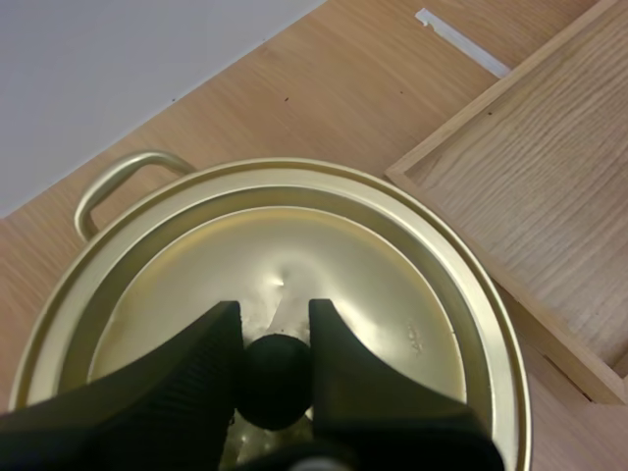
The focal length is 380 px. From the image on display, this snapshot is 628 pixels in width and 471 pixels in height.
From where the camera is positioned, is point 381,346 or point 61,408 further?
point 381,346

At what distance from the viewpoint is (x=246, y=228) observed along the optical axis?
155 millimetres

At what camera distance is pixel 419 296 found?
0.145 m

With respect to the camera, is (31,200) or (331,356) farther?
(31,200)

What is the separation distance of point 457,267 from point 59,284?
0.155 metres

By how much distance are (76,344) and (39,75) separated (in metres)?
0.178

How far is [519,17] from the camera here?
0.925 ft

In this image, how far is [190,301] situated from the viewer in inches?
5.75

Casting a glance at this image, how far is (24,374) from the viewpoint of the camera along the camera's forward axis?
0.451ft

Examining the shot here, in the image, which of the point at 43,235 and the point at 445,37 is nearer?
the point at 43,235

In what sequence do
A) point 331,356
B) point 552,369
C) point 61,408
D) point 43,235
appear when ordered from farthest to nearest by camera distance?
point 43,235 > point 552,369 > point 331,356 > point 61,408

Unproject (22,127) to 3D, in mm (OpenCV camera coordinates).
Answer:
(-185, -67, 234)

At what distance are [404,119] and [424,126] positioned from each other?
0.014 meters

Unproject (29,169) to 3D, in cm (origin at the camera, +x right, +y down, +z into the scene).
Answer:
(-18.4, -4.1, 23.9)

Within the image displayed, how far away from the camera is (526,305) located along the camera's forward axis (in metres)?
0.188

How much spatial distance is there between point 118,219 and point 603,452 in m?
0.251

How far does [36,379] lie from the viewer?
0.137 m

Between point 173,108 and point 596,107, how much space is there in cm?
28.1

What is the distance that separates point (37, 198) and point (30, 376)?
151mm

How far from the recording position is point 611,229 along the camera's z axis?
214 mm

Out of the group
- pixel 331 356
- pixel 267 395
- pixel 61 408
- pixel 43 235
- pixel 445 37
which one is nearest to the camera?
pixel 61 408

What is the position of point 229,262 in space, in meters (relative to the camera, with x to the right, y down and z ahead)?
(-0.036, 0.011, 0.150)

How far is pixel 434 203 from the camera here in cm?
22.2
